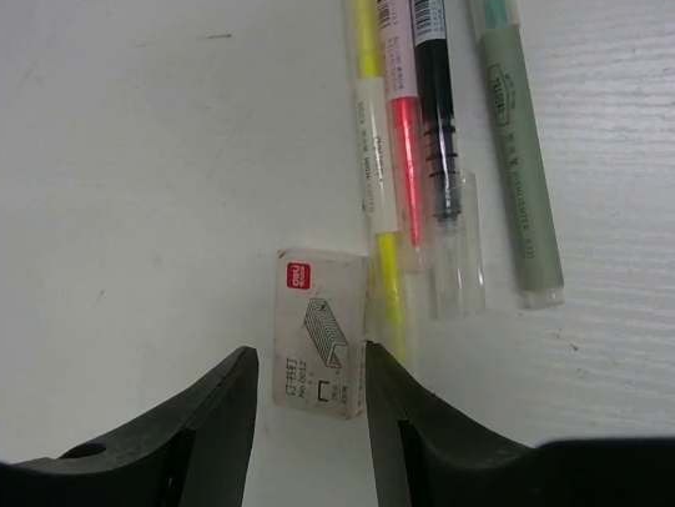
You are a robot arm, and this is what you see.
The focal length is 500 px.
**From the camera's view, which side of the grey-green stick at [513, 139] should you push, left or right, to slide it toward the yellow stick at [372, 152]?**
right

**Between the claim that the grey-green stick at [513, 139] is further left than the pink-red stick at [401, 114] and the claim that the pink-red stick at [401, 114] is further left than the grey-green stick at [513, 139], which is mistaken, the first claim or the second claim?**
the first claim

